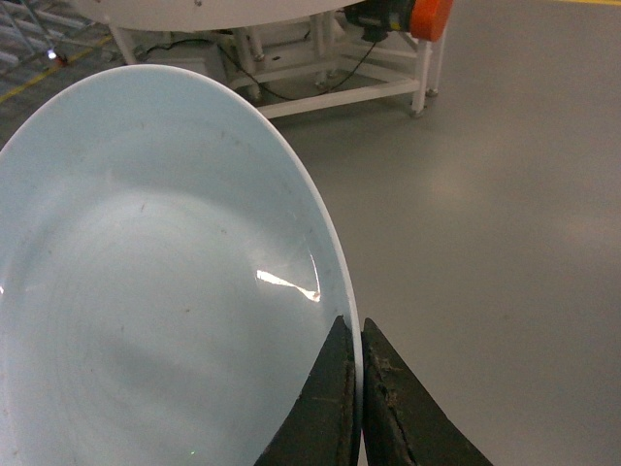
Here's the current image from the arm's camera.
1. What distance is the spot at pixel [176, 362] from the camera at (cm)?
12.7 cm
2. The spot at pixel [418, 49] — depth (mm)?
1515 mm
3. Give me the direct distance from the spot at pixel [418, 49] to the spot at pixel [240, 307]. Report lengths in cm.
164.4 cm
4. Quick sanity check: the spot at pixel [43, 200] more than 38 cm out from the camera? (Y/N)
N
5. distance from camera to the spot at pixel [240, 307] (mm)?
122 mm
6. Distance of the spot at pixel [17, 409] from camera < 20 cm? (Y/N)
Y
